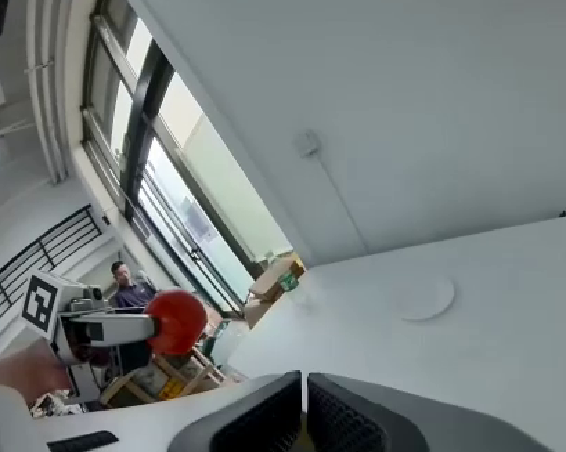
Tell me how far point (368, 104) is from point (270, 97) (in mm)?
383

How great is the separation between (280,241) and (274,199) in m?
0.57

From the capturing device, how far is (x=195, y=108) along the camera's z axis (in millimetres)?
1465

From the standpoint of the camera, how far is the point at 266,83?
786 mm

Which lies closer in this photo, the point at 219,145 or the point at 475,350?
the point at 475,350

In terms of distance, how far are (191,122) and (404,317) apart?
1.82 meters

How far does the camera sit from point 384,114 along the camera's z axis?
609 millimetres

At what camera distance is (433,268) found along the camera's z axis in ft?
1.48

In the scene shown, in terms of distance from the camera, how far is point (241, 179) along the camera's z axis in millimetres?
1483

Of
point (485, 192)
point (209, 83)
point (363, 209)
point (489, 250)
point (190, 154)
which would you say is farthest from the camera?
point (190, 154)

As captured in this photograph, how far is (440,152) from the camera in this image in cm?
54.9

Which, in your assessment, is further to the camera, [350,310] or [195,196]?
[195,196]

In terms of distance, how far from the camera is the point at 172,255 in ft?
9.31

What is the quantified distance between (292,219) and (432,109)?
70.2 cm

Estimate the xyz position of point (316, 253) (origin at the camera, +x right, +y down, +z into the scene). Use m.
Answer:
(0.162, 0.134, 1.010)

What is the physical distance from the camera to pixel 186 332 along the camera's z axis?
0.677ft

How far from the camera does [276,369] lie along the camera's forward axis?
0.46 meters

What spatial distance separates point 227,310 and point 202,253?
92.4 centimetres

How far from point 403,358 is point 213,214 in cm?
174.9

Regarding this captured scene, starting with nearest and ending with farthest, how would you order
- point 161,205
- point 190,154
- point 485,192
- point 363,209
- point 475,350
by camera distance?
point 475,350 < point 485,192 < point 363,209 < point 190,154 < point 161,205

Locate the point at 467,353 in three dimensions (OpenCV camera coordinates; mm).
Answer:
(293, 190, 217)

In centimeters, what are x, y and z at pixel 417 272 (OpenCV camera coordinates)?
(35.4, 11.4, 47.7)

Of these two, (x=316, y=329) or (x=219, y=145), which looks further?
(x=219, y=145)
